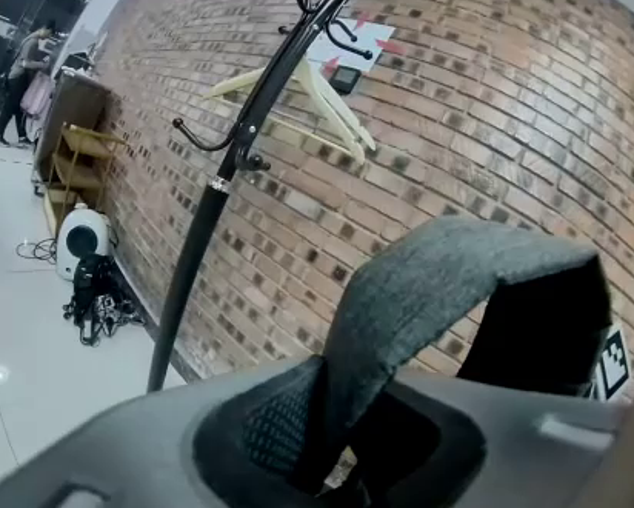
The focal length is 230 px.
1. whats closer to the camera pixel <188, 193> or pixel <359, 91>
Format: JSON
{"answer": "pixel <359, 91>"}
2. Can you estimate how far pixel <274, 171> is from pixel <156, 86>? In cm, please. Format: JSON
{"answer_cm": 120.0}
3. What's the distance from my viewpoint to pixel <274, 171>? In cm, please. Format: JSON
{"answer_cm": 75.3}
